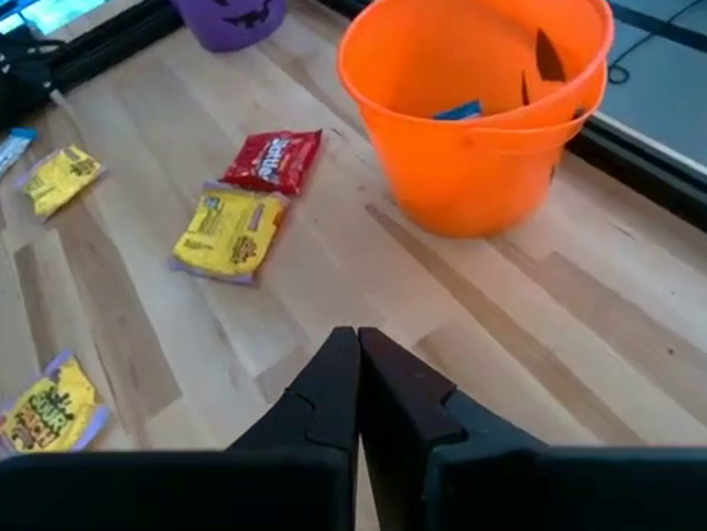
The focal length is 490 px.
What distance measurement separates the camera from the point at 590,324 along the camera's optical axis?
293mm

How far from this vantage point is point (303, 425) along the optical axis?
0.207 ft

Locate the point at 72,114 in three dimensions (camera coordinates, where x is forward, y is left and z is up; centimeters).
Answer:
(53.5, 32.1, 17.2)

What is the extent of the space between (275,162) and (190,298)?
0.133 metres

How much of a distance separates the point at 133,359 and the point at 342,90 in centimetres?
29.8

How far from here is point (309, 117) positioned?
44.8cm

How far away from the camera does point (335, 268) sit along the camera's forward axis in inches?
13.72

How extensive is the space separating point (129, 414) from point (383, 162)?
23.4 cm

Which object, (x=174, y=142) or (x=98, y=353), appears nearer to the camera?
(x=98, y=353)

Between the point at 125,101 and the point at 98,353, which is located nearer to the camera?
the point at 98,353

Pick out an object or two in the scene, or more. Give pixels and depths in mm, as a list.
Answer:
- orange basket (473, 102): 364 mm

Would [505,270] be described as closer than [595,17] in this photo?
No

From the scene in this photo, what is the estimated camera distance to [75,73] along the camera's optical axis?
0.562m

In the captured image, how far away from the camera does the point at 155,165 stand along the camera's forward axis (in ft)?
1.487

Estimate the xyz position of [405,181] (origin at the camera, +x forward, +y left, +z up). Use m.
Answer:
(0.311, -0.031, 0.052)

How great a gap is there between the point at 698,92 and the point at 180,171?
1.627 meters

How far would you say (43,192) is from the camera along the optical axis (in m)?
0.443

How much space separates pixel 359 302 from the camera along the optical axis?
33.0 centimetres
